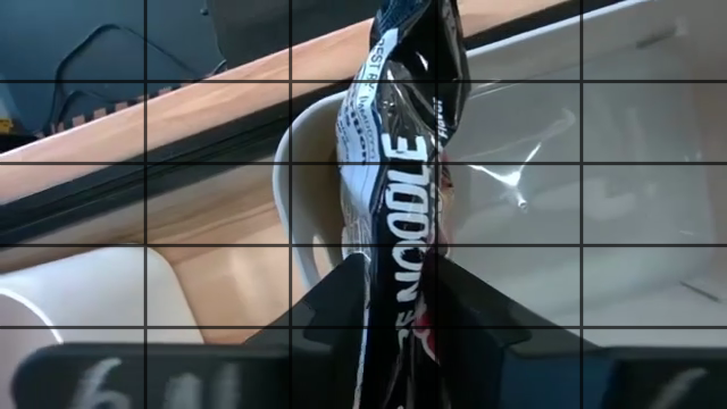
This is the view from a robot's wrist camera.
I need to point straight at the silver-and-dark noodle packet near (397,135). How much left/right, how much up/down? Left by 0.3 cm, up by 4.1 cm
